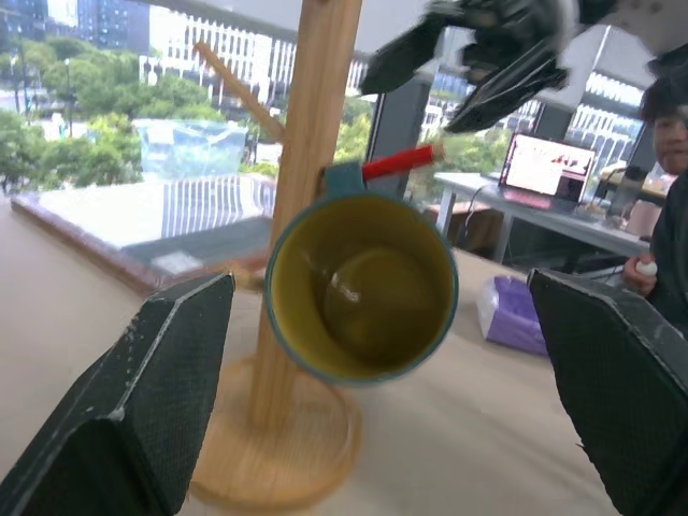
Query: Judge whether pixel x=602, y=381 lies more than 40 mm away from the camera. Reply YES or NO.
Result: YES
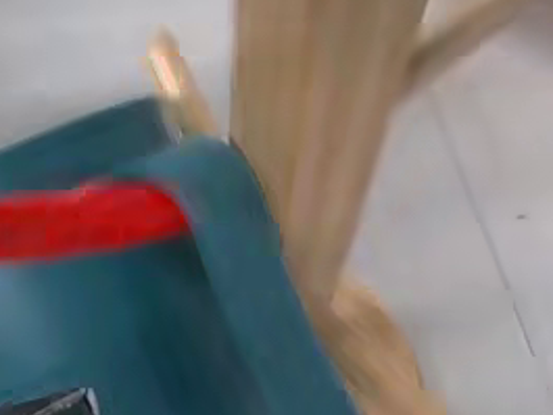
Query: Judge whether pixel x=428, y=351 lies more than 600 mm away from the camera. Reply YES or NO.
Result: NO
